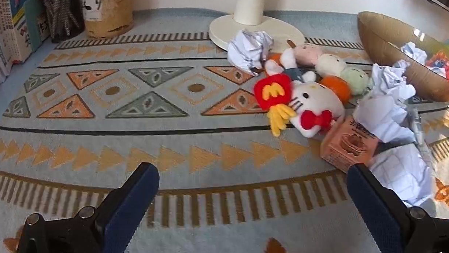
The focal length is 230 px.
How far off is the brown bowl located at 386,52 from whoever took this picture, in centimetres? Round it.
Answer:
The range from the camera to the brown bowl located at 386,52 is 27 centimetres.
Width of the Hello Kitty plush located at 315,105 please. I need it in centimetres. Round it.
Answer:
The width across the Hello Kitty plush located at 315,105 works out to 5 centimetres.
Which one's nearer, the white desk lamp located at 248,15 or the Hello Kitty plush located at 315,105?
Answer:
Of the white desk lamp located at 248,15 and the Hello Kitty plush located at 315,105, the shallower in depth is the Hello Kitty plush.
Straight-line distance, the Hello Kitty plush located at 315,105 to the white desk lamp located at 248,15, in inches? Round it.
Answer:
A straight line from the Hello Kitty plush located at 315,105 to the white desk lamp located at 248,15 would be 9 inches long.
